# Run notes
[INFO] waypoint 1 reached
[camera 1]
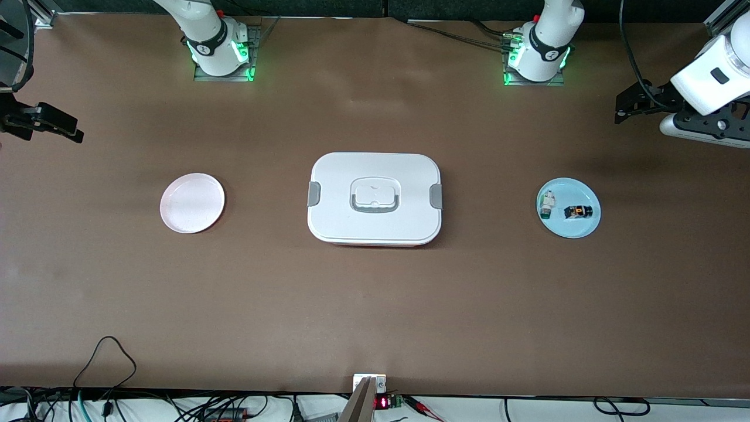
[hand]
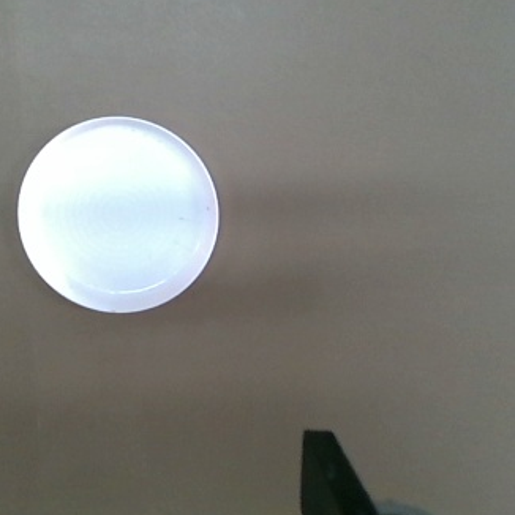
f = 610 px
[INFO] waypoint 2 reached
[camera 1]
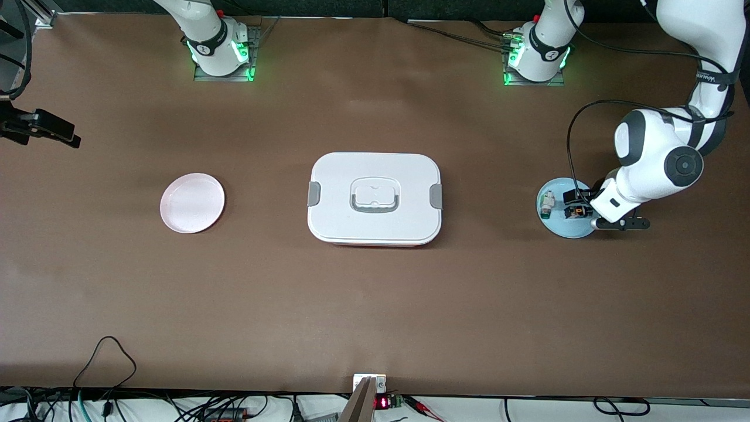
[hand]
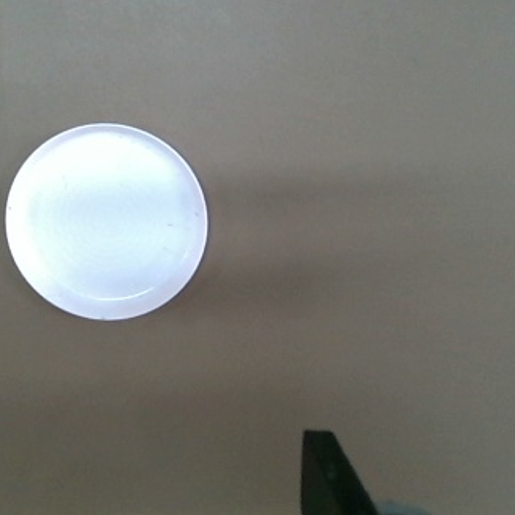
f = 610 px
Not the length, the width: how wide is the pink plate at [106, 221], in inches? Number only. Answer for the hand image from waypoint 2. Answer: 7.3
